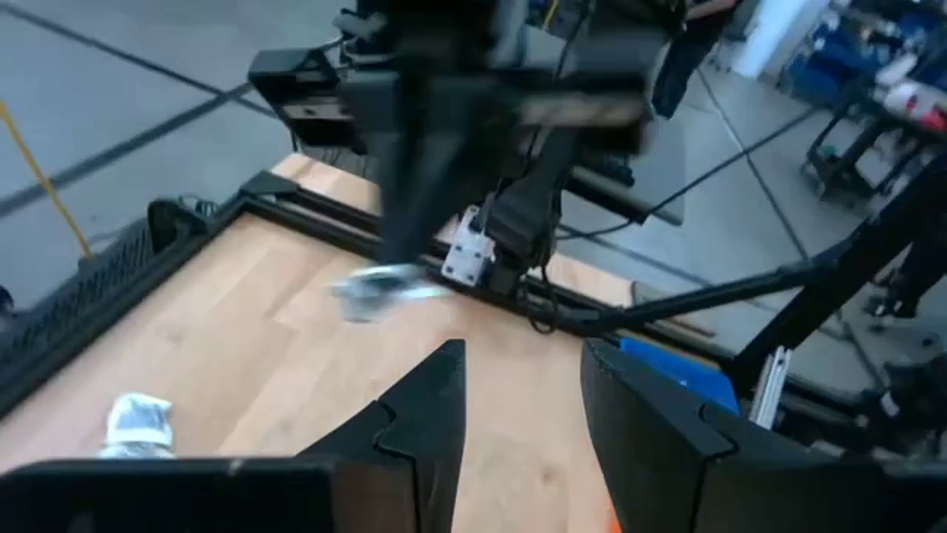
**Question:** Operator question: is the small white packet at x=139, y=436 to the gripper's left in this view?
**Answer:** yep

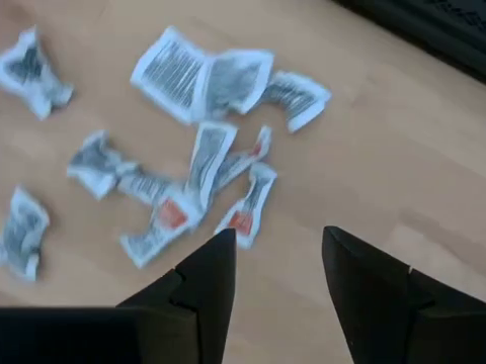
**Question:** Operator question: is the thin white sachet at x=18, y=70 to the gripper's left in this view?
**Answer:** yep

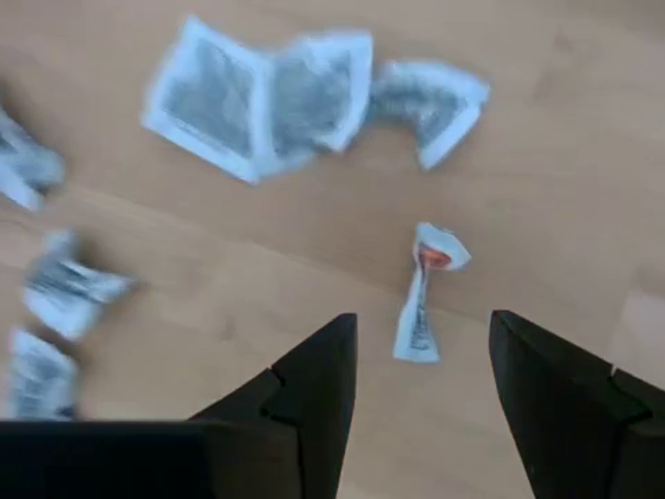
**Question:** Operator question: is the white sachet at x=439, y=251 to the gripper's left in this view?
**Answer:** nope

